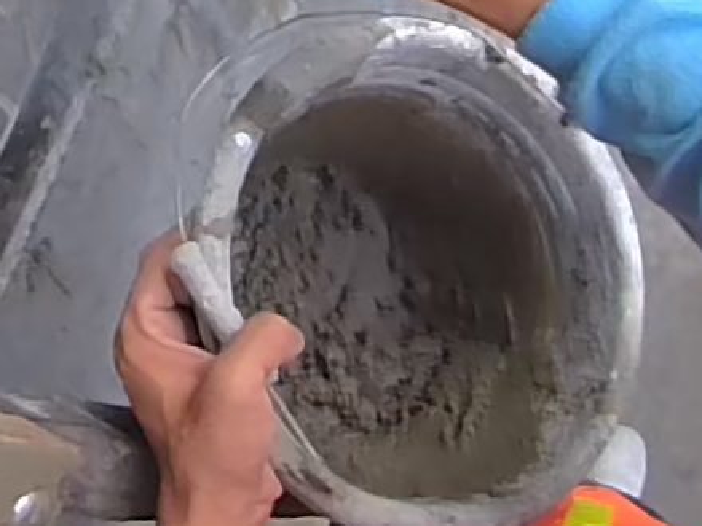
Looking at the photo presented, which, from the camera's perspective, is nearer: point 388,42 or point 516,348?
point 388,42

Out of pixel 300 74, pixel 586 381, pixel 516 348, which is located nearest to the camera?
pixel 300 74

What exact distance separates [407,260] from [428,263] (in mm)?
17

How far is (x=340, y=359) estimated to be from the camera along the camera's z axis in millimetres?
676

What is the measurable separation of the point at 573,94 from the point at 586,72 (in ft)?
0.036

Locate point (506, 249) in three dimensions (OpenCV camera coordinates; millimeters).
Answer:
(108, -9, 653)

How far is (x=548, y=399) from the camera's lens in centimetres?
59.7

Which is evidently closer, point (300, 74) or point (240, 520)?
point (240, 520)

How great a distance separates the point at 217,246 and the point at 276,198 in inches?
8.70

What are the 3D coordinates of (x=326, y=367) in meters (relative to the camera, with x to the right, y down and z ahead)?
(-0.018, 0.074, 0.671)

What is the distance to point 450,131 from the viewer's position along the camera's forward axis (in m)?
0.617

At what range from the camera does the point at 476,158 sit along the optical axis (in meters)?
0.630

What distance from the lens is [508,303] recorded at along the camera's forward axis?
65.6cm

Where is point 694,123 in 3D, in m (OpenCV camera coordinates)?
(0.129, -0.052, 0.354)

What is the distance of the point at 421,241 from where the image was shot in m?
0.708

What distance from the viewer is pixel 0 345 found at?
2.251 feet

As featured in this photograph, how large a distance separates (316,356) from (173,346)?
0.245 meters

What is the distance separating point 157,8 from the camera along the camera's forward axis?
0.727m

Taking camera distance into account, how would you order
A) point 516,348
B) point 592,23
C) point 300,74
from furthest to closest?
point 516,348
point 300,74
point 592,23

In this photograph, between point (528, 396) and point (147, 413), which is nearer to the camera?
point (147, 413)

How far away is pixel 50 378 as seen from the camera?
739 millimetres

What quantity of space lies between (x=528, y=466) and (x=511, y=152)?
19.9 centimetres

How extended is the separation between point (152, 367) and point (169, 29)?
0.420 metres
